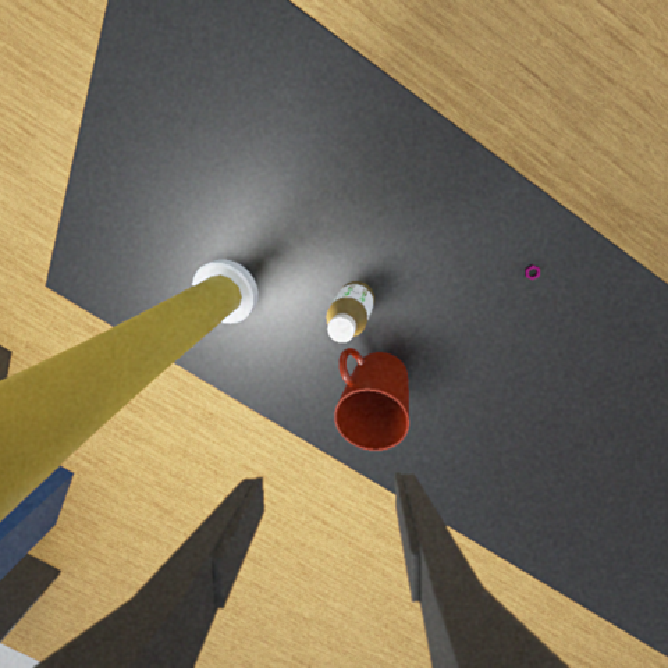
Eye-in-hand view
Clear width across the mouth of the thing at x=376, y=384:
91 mm
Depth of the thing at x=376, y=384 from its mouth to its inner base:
106 mm
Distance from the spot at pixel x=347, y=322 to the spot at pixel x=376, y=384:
93 mm
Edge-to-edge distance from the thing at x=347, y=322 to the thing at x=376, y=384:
30 mm
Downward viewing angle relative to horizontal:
61°
